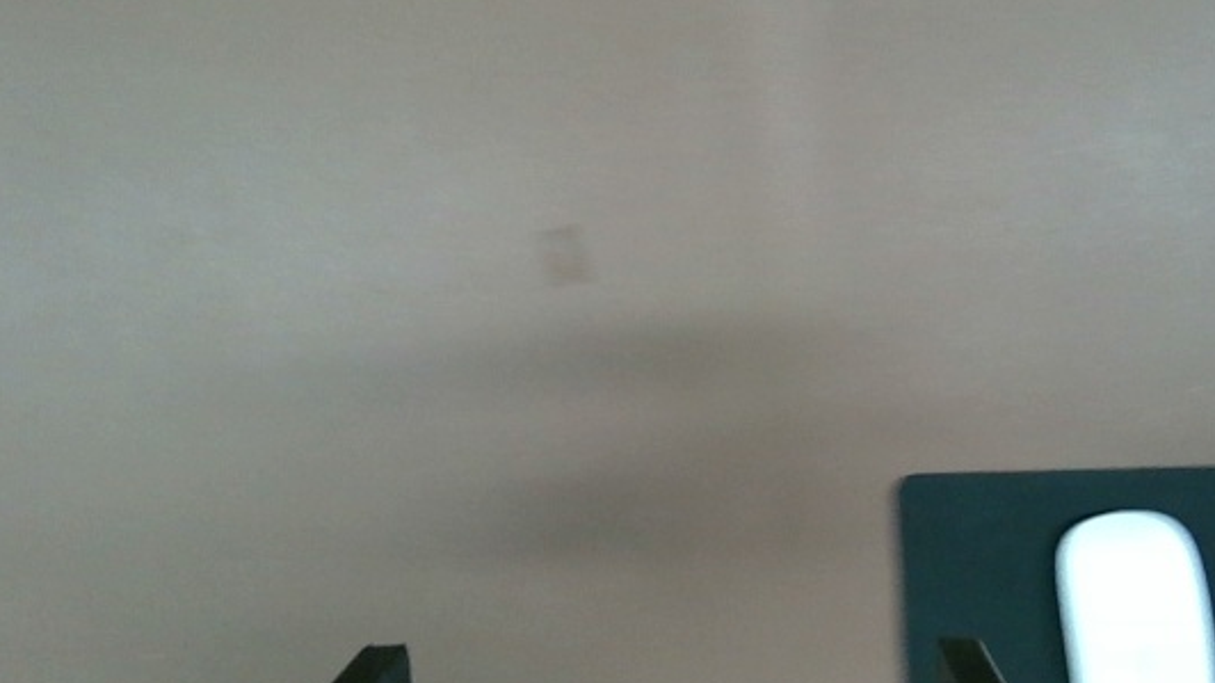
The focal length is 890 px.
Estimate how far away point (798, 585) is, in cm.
44.0
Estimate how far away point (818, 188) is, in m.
0.42
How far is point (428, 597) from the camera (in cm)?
47.4
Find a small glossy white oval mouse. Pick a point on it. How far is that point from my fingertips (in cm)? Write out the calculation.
Where the fingertips would meet: pixel (677, 657), depth: about 16.4 cm
Small glossy white oval mouse: pixel (1129, 565), depth: about 40.5 cm
Forward = object depth - fingertip depth = 40.5 - 16.4 = 24.1 cm
Right of the fingertips: about 19.2 cm
Down from the fingertips: about 4.9 cm
Straight-line distance = sqrt(forward^2 + right^2 + down^2) = sqrt(24.1^2 + 19.2^2 + 4.9^2) = 31.2 cm
